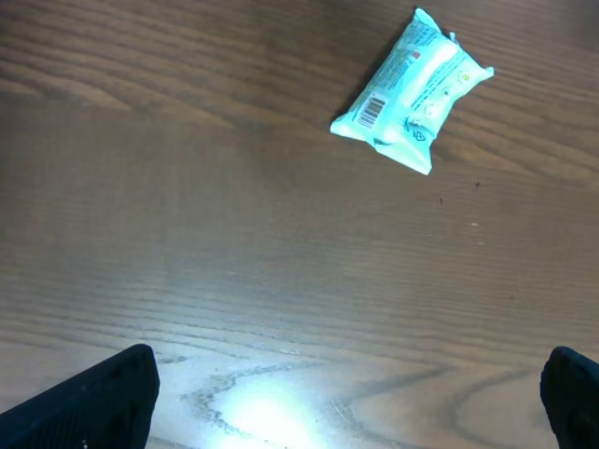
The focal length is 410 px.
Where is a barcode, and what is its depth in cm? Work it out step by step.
Position in the image: (376, 104)
Edge pixels: (364, 125), (378, 98)
Span in pixels = √((378 − 364)² + (125 − 98)²) = 30 px
Real span ≈ 2.2 cm
Distance = focal length × real span ÷ span in pixels = 410 × 2.2 ÷ 30 = 30.1 cm
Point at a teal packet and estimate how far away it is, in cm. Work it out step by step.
Position in the image: (428, 74)
Edge pixels: (377, 151), (457, 43)
Span in pixels = √((457 − 377)² + (151 − 43)²) = 134 px
Real span ≈ 10.6 cm
Distance = focal length × real span ÷ span in pixels = 410 × 10.6 ÷ 134 = 32.4 cm
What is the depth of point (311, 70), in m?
0.33
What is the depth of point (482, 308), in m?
0.36
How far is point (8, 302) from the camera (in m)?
0.28
